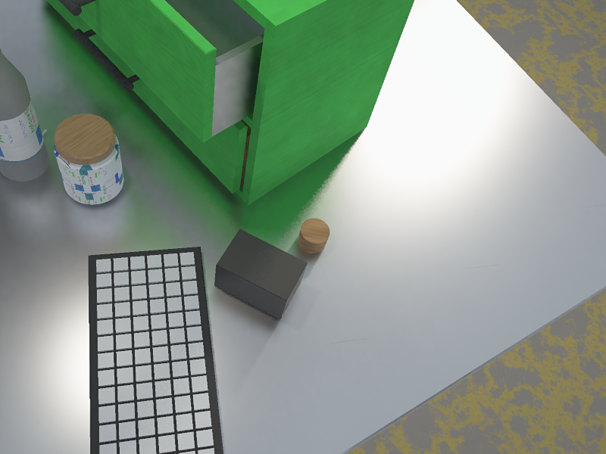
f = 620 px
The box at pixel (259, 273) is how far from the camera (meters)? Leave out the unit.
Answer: 0.70
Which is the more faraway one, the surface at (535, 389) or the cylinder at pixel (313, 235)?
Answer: surface at (535, 389)
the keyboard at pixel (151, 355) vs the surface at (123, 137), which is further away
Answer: surface at (123, 137)
